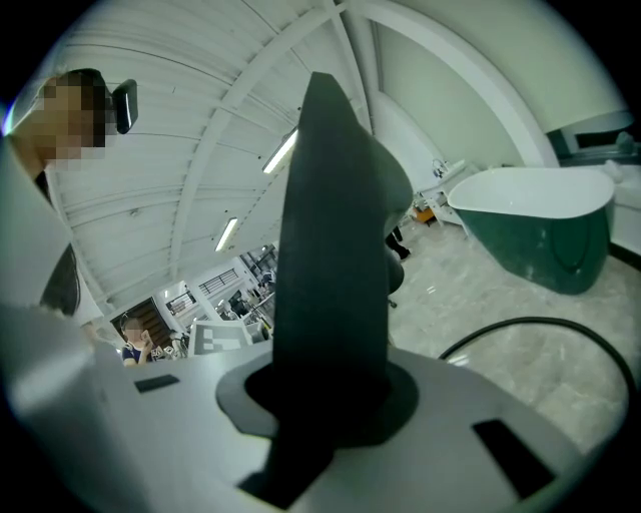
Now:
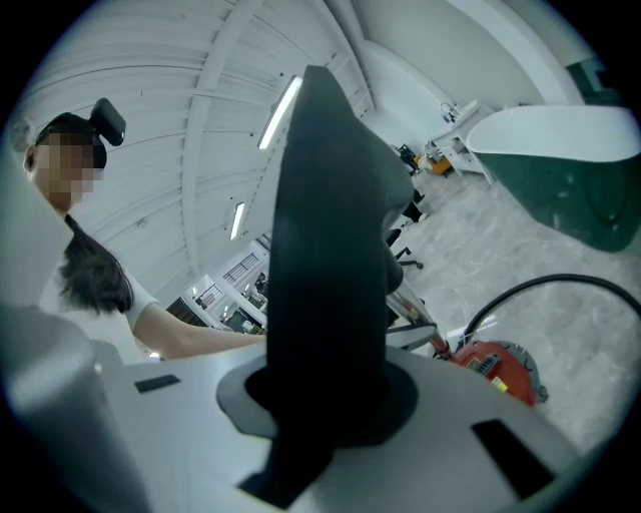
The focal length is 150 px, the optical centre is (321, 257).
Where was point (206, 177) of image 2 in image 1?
[208, 186]
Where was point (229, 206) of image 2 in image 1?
[222, 219]
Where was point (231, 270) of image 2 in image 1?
[209, 281]
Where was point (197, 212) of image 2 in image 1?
[190, 217]
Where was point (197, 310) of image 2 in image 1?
[166, 314]
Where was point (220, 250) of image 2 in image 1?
[203, 259]
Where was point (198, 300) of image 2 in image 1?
[168, 304]
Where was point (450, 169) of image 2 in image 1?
[432, 219]
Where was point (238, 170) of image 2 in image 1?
[239, 187]
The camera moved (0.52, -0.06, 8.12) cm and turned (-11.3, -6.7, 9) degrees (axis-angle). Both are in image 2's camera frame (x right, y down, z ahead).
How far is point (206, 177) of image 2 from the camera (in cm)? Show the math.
Match in image 1: (208, 186)
Lens distortion: too large to triangulate
Depth by eye ≈ 189.3 cm
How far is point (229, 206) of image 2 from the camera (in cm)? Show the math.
Match in image 1: (222, 219)
Lens distortion: too large to triangulate
Depth by eye ≈ 299.5 cm
